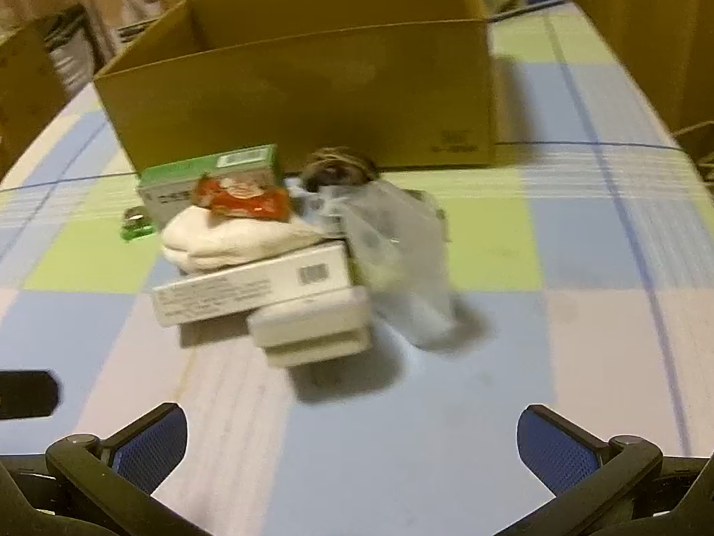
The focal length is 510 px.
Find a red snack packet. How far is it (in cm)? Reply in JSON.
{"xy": [239, 198], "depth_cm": 32.9}
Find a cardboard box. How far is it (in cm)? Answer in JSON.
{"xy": [366, 58], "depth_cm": 34.3}
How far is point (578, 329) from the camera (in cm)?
28.5
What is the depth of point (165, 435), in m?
0.11
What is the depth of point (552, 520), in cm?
6.3
